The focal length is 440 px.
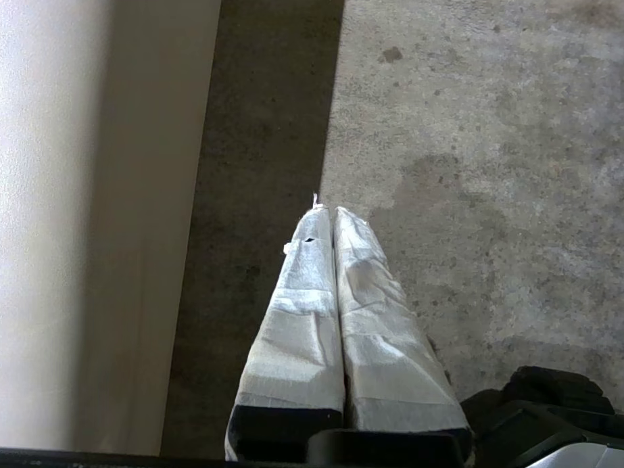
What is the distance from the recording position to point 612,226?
596mm

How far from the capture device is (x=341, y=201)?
57.2 centimetres

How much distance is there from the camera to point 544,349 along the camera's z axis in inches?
23.29

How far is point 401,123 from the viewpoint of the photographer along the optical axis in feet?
1.89

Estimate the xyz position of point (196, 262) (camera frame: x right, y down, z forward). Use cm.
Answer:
(-15.0, 3.7, 55.8)

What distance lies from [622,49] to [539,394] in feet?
1.51

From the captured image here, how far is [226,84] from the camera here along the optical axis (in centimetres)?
56.0

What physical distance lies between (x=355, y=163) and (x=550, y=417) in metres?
0.35

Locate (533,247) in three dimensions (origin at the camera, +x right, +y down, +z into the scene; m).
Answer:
(0.290, 0.018, 0.589)

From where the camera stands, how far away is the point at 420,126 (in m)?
0.58

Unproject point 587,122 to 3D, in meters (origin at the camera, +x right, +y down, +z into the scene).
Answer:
(0.361, -0.147, 0.592)

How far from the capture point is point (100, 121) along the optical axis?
0.16 m

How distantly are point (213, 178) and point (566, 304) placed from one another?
0.49 metres

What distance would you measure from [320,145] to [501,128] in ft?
0.79

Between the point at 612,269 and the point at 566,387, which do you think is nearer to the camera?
the point at 566,387

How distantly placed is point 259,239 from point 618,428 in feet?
1.34

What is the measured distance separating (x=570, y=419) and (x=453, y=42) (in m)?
0.46

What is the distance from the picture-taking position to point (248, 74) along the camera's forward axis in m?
0.56

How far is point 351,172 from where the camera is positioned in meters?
0.57
